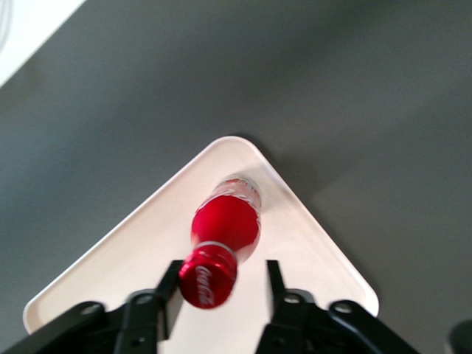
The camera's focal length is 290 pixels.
what in-plane offset gets the end effector aligned with the bottle at 226,222 in the wrist cam view
Tell me briefly.

0.2 cm right and 2.3 cm up, then it's aligned.

Say how far the tool tip is from the tray at 310,244. Tell me briefly.

Estimated at 18.1 cm.

Tell me the along-axis distance from the gripper's tips to the bottle at 226,222. Tell me briefly.

2.2 cm from the fingertips.

